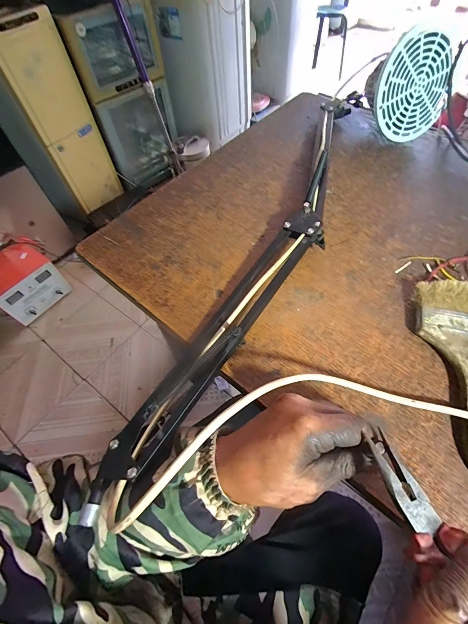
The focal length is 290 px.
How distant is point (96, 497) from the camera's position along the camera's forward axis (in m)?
0.259

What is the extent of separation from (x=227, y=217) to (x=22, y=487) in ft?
1.312

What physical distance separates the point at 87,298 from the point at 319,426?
1313 millimetres

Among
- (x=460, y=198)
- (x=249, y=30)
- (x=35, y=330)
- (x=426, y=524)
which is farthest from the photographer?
(x=249, y=30)

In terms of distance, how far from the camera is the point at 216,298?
1.187ft

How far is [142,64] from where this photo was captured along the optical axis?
3.883 feet

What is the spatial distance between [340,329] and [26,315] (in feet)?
4.354

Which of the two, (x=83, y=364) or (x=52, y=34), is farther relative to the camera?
(x=83, y=364)

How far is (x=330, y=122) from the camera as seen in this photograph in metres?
0.503

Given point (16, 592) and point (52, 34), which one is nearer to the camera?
point (16, 592)

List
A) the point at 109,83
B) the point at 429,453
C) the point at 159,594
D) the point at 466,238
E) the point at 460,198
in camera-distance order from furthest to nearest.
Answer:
the point at 109,83 → the point at 460,198 → the point at 466,238 → the point at 159,594 → the point at 429,453

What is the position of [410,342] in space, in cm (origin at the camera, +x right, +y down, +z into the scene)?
(20.0, 3.5, 32.8)

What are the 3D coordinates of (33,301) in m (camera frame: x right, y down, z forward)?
(-0.827, -0.042, 1.191)

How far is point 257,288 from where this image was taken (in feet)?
1.125

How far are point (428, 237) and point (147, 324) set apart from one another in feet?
3.518

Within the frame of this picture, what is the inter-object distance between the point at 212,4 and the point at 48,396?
175.2 cm

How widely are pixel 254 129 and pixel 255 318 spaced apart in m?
0.412

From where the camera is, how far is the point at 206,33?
1.303m

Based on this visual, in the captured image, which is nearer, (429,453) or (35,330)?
(429,453)

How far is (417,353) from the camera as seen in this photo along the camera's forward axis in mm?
322

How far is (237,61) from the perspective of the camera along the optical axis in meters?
1.500

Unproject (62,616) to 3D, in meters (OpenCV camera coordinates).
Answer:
(-0.120, 0.214, 0.203)

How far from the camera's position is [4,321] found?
126.3 cm
